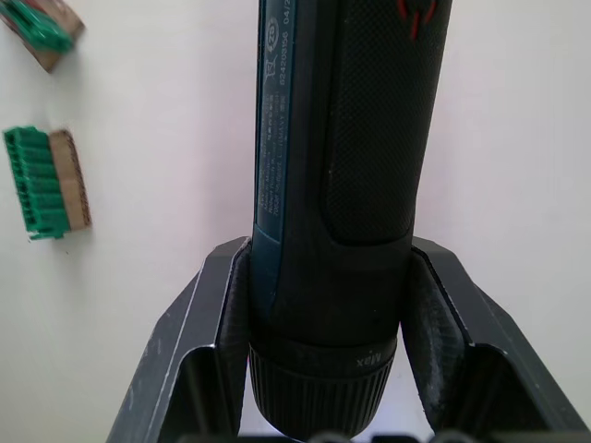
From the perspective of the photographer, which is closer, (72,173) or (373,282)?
(373,282)

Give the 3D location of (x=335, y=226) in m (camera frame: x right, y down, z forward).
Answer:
(0.007, 0.001, 0.067)

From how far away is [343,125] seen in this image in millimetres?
61

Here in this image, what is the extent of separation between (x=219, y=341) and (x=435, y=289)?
4.2cm

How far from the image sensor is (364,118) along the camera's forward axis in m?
0.061

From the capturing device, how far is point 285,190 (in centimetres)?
6.7

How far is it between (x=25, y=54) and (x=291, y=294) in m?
0.163

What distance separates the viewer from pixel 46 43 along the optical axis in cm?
14.8

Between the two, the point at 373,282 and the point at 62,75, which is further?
the point at 62,75

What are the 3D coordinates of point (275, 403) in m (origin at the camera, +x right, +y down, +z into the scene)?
(-0.005, 0.043, 0.084)

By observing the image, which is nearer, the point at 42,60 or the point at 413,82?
the point at 413,82

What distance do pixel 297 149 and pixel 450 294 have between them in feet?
0.129

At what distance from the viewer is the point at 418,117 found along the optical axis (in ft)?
0.213

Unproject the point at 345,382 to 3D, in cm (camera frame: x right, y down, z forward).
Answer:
(1.1, 3.6, 7.8)

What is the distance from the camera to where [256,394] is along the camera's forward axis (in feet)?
0.299

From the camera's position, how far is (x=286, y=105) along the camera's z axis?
63 millimetres

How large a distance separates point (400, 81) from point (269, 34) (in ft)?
0.081

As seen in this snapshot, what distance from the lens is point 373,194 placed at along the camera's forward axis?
0.215ft

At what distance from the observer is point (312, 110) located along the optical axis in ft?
0.201

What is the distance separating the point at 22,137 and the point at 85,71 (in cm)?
3.9
